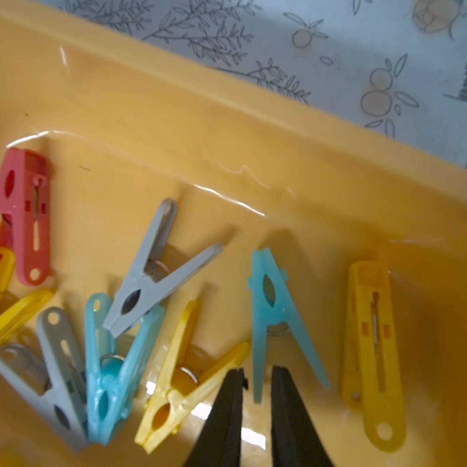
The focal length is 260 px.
Please give the three-axis offset from the jaws to the teal pin @ <270, 320>. Report lengths in mm. A rough figure will do.

right: 5 millimetres, up: 13 millimetres, forward: 15 millimetres

